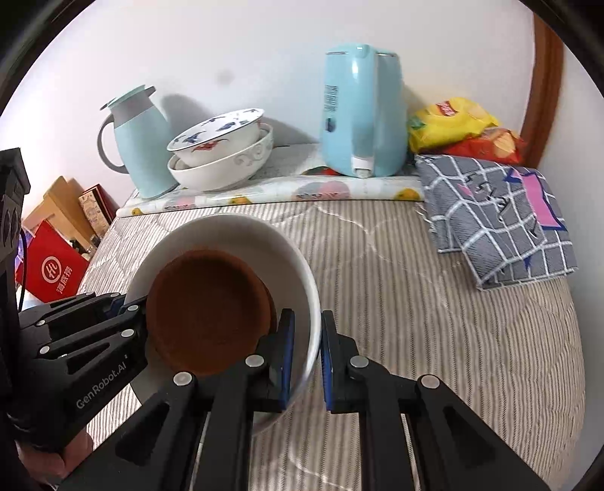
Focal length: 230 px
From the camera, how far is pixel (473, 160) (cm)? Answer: Estimated at 24.3 centimetres.
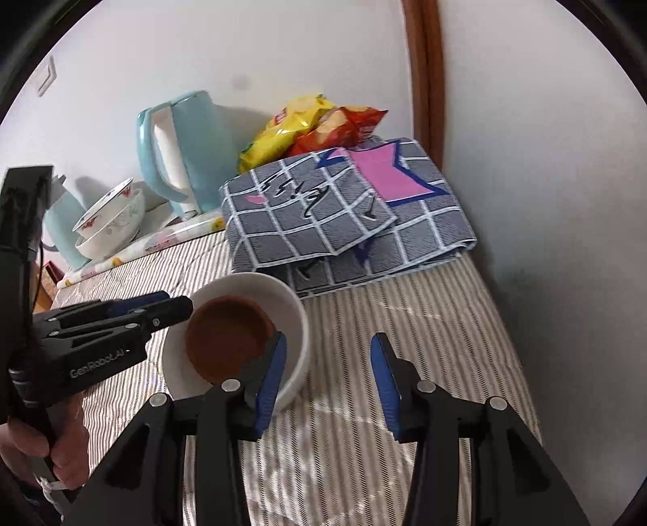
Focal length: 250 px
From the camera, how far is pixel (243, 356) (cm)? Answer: Estimated at 17.5 centimetres.
